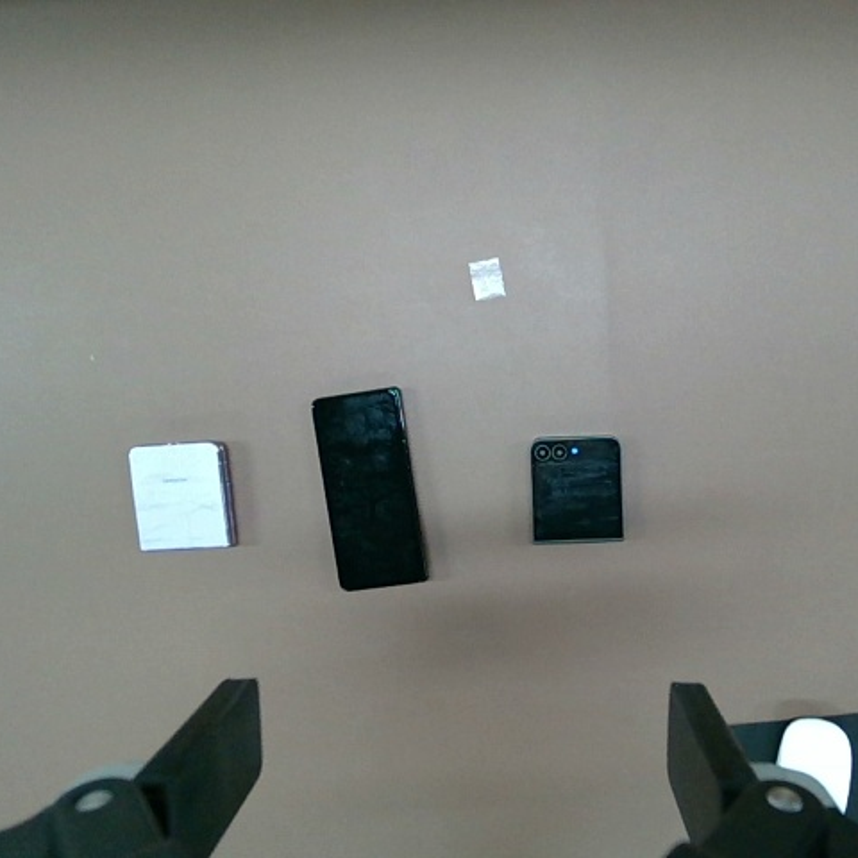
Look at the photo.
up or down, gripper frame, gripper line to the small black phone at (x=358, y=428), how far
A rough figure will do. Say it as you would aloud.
up by four centimetres
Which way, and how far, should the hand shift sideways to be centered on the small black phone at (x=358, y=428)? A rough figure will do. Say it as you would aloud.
left by eleven centimetres
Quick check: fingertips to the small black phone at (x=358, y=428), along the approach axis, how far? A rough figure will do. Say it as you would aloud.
thirty-nine centimetres
